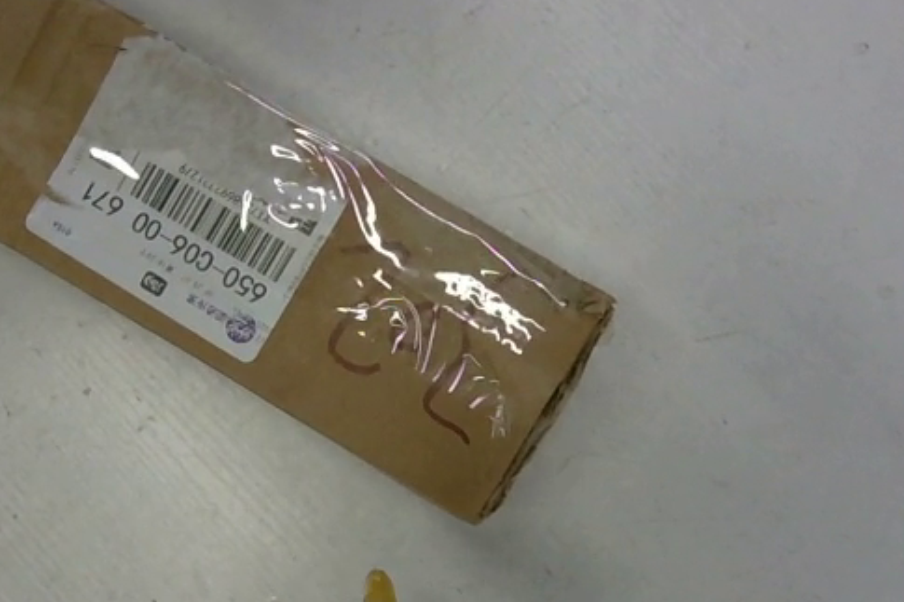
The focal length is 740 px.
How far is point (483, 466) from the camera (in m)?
0.190
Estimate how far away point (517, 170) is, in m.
0.252
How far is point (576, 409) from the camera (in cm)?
25.4
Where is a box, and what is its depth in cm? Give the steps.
Position in the image: (278, 254)
Opposite edges: (127, 315), (256, 99)
Size in pixels = √((256 − 127)² + (315 − 99)²) = 252 px
Real size ≈ 6.6 cm
Depth = focal length × real size / size in pixels = 740 × 6.6 / 252 = 19.4 cm
